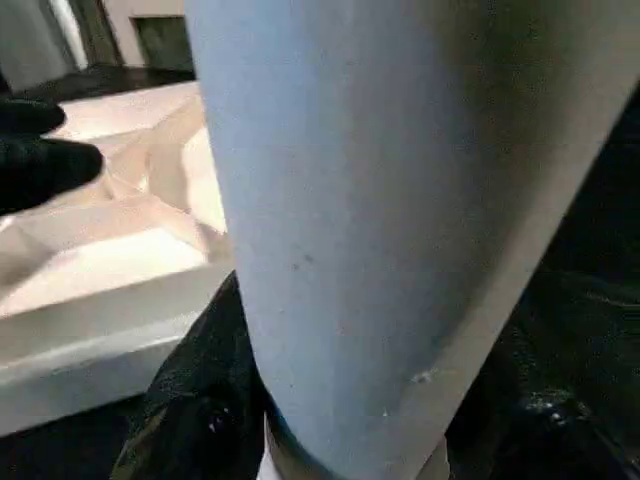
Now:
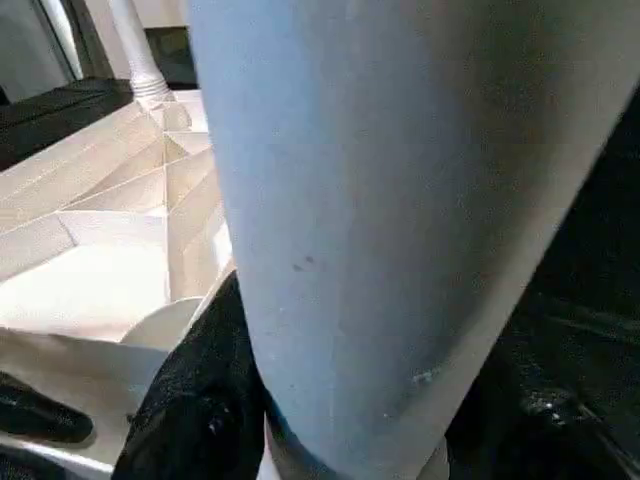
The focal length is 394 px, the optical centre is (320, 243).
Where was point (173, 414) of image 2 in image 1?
on the gripper
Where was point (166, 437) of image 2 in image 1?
on the gripper
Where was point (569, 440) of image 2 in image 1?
on the gripper
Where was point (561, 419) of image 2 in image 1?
on the gripper
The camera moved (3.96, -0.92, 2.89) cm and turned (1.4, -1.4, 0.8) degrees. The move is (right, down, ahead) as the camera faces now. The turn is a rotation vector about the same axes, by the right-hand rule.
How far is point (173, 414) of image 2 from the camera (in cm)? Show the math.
In image 1: it moves with the camera, so can't triangulate
Depth by eye ≈ 5.8 cm
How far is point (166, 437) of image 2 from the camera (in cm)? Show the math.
In image 1: it moves with the camera, so can't triangulate
Depth by eye ≈ 5.6 cm
